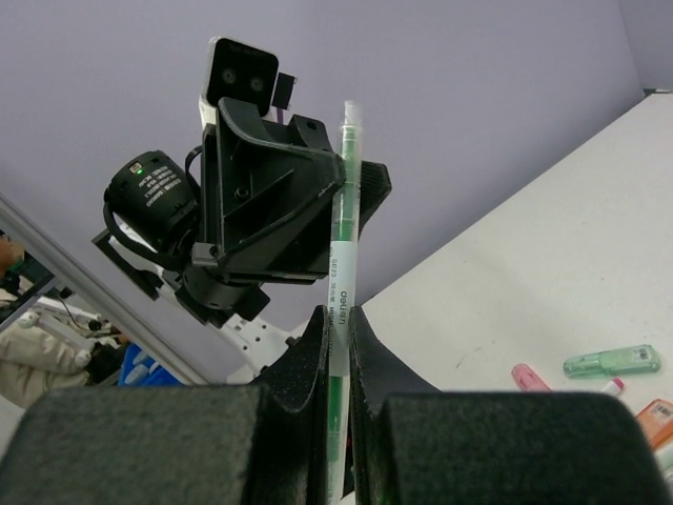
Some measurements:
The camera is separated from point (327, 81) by 67.4 cm.
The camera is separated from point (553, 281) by 55.4 cm.
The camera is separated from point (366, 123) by 71.2 cm.
